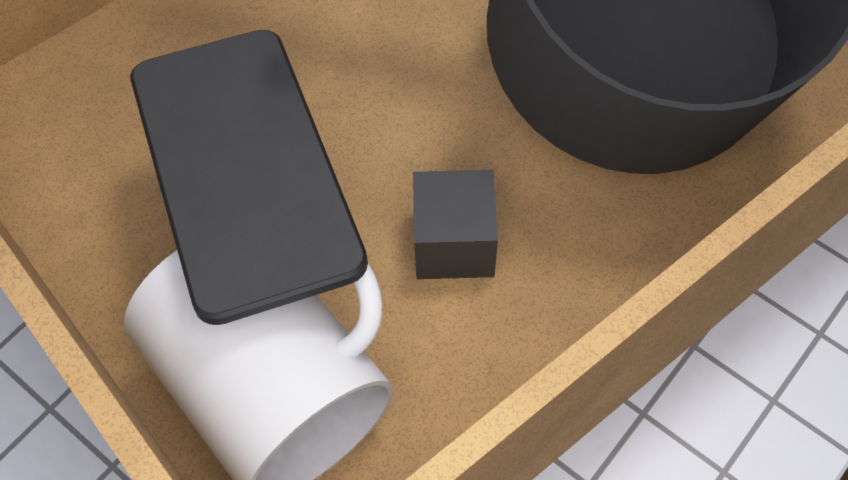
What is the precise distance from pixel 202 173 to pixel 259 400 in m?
0.108

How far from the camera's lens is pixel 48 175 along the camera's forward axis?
58.2 cm

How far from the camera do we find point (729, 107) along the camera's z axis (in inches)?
17.95

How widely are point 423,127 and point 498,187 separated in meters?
0.058

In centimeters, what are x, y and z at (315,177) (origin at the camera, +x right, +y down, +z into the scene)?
(-4.9, -2.8, 46.3)

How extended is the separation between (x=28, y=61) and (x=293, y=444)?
0.971 ft

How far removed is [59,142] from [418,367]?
0.818 feet

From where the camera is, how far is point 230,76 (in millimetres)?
500

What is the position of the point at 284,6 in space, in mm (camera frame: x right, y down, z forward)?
(-86, -144, 636)

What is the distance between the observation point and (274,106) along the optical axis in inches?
19.21

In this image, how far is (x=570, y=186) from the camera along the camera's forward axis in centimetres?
57.2

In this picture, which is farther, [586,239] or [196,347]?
[586,239]

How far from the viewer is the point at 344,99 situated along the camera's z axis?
60.2cm

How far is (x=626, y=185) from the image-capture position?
571 millimetres

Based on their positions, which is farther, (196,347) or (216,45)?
(216,45)

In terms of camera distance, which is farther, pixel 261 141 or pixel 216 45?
pixel 216 45

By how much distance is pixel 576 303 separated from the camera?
0.538 meters
